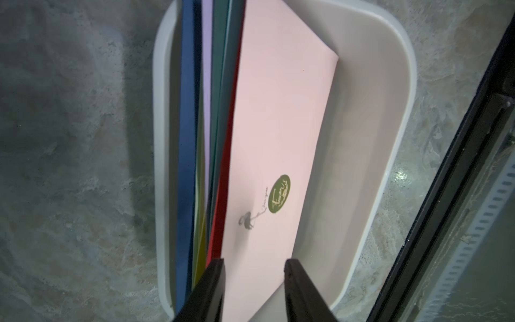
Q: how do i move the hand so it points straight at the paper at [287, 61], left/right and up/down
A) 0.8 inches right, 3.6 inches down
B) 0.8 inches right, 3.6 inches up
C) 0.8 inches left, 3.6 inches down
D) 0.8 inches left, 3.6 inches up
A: B
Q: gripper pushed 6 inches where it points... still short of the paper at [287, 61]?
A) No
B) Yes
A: A
